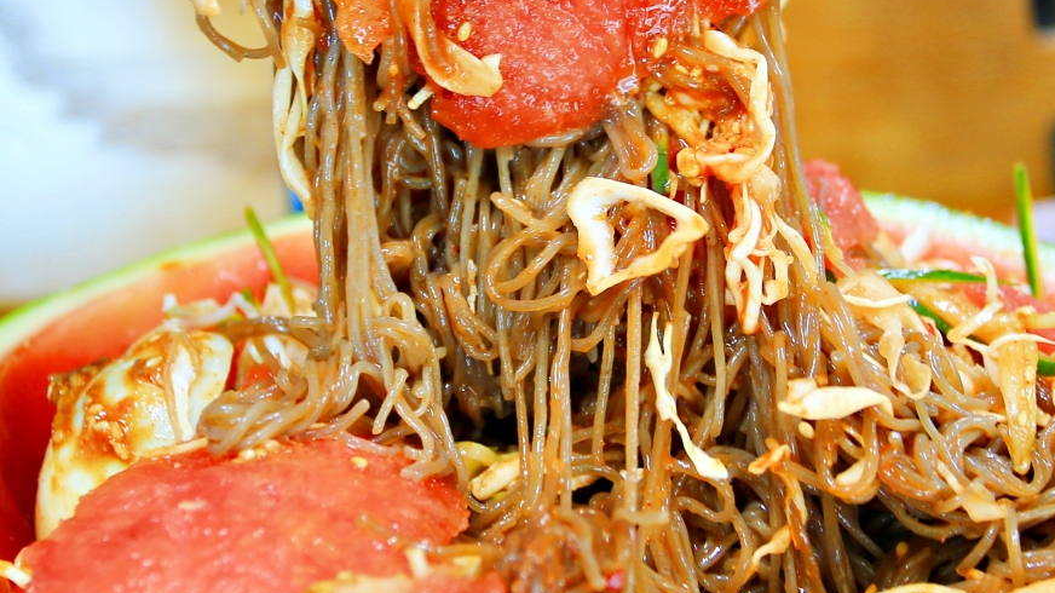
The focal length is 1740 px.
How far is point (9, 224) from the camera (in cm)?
63.0
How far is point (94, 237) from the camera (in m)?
0.636
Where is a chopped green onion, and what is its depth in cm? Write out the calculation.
Location: (1027, 225)
Opposite edges: (1018, 161), (1036, 293)
Apparent span = sqrt((1036 - 1018)^2 + (293 - 161)^2) = 133 px
True span: about 3.2 cm
Depth = focal length * true span / apparent span = 1740 * 3.2 / 133 = 41.9 cm
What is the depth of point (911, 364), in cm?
37.2
